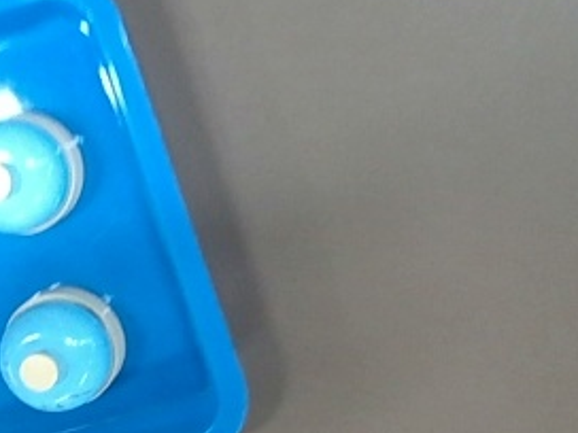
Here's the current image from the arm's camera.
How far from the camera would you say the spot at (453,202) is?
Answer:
It's roughly 42.4 cm from the lens.
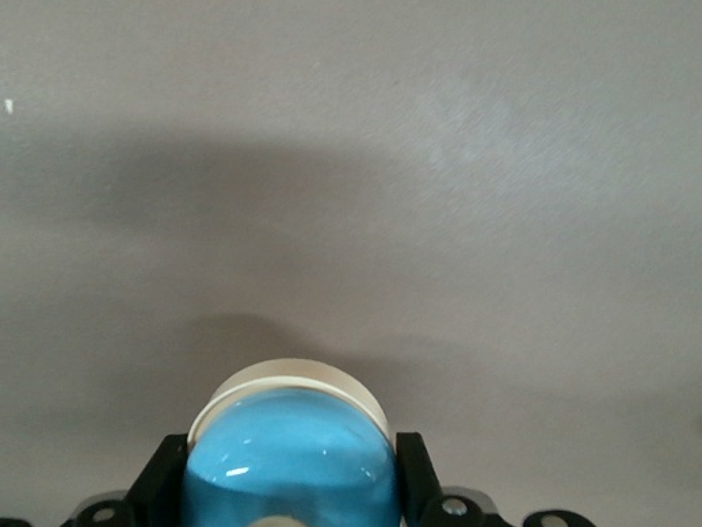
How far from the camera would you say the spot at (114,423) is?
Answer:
It's roughly 20.6 cm from the lens.
